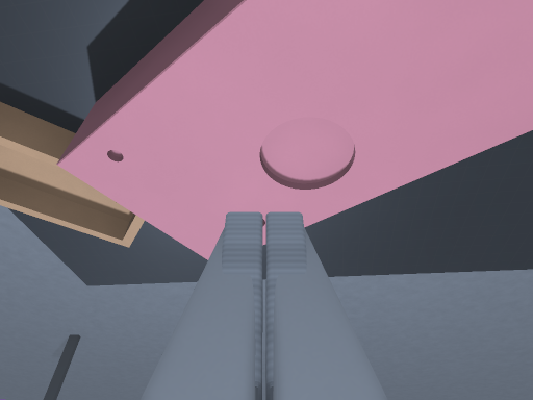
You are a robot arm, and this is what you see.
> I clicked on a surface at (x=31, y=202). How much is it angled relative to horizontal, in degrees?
about 90 deg
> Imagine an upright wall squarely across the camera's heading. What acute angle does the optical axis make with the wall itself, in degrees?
about 48 deg
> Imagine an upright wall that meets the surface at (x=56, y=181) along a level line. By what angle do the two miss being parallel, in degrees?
about 90 deg
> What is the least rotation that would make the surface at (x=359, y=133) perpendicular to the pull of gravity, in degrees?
about 0 deg
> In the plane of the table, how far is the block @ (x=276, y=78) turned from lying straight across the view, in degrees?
about 38 deg
